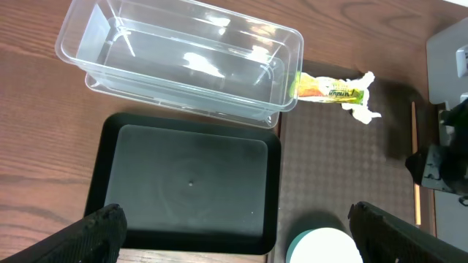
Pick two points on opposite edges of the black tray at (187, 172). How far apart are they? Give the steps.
Actual size ≈ 28.8 cm
Edge pixels: (93, 176), (278, 199)
Size in the image = √((278 − 93)² + (199 − 176)²) = 186 px
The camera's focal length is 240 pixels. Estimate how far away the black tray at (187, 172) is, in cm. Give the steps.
Depth = focal length × actual size ÷ size in the image = 240 × 28.8 ÷ 186 = 37.2 cm
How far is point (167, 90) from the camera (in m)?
0.340
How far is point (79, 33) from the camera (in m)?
0.320
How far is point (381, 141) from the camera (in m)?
0.454
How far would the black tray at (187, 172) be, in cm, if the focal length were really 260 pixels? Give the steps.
Depth = focal length × actual size ÷ size in the image = 260 × 28.8 ÷ 186 = 40.3 cm
